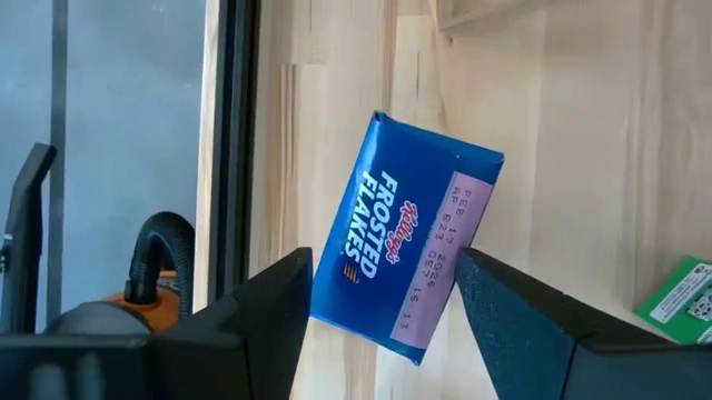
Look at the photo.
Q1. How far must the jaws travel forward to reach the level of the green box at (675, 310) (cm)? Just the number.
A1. 5.0

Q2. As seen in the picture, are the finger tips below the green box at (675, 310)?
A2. no

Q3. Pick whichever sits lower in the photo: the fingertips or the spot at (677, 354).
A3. the spot at (677, 354)

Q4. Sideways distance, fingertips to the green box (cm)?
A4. right: 14.4

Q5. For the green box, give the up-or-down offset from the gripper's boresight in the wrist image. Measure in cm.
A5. down: 5.3

